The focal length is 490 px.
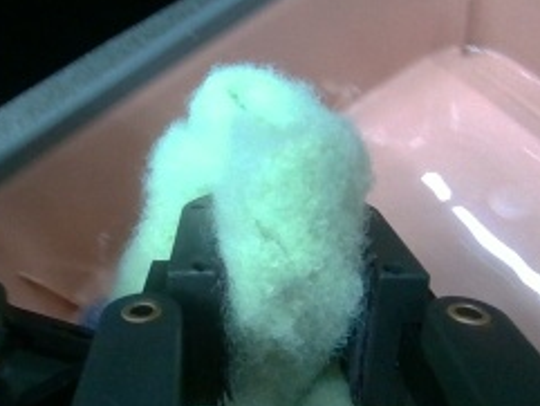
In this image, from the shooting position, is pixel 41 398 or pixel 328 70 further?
pixel 328 70

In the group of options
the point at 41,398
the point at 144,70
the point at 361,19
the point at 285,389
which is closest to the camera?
the point at 41,398

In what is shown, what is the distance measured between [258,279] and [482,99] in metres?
0.195

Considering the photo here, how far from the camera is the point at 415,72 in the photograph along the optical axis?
0.814ft

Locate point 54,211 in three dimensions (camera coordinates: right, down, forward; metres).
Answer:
(-0.092, 0.004, 0.201)

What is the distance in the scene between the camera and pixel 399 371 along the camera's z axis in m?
0.078

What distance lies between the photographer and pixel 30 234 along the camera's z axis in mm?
200

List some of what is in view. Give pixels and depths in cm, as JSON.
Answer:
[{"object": "pink bin", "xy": [538, 171], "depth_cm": 20.9}, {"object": "green tuft", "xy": [274, 149], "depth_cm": 7.5}]

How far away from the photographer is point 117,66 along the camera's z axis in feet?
0.597

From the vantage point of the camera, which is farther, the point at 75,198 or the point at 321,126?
the point at 75,198

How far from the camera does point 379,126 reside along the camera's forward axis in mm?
239

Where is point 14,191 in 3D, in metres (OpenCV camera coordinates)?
(-0.102, -0.005, 0.186)

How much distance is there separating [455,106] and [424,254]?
0.076m

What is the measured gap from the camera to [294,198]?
0.244ft

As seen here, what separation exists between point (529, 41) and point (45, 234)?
0.226 m

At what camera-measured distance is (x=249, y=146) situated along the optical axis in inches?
3.04

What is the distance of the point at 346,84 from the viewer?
235mm

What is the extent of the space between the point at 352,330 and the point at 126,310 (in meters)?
0.037
